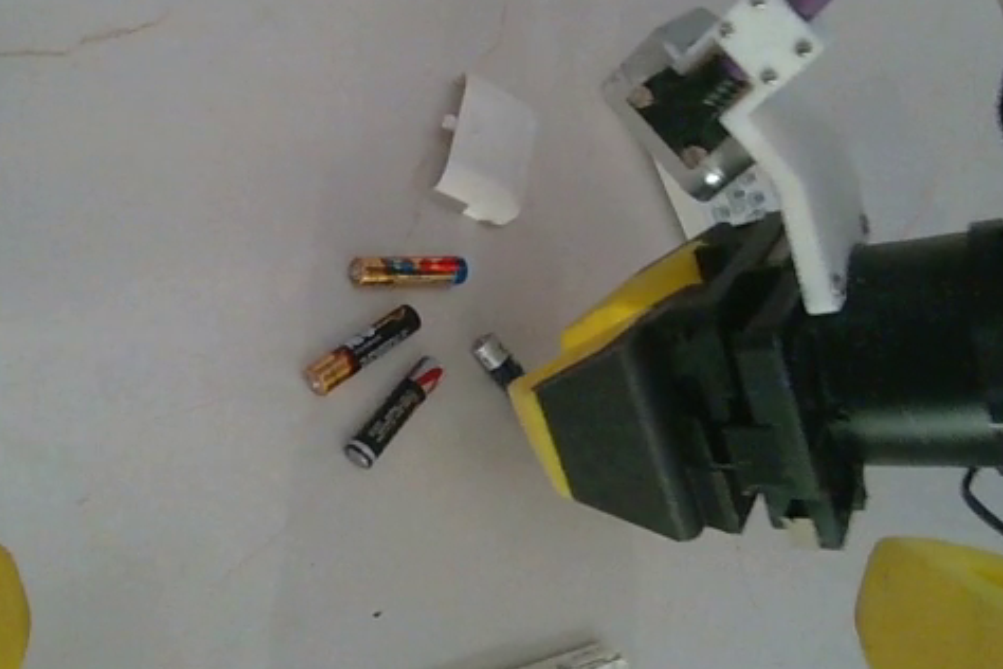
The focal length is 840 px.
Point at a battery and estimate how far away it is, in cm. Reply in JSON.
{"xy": [413, 390], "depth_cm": 26.9}
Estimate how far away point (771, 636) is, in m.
0.332
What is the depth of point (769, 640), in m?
0.330
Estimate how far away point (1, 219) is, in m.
0.228
